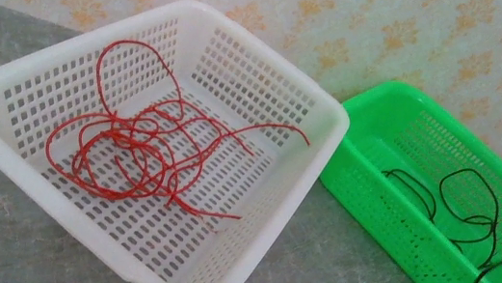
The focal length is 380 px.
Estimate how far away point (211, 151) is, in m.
0.48
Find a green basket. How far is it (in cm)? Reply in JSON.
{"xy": [400, 129], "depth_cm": 62.9}
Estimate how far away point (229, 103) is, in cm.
53.3
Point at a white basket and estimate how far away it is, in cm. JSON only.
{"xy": [188, 261], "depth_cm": 38.9}
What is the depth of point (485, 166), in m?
0.57
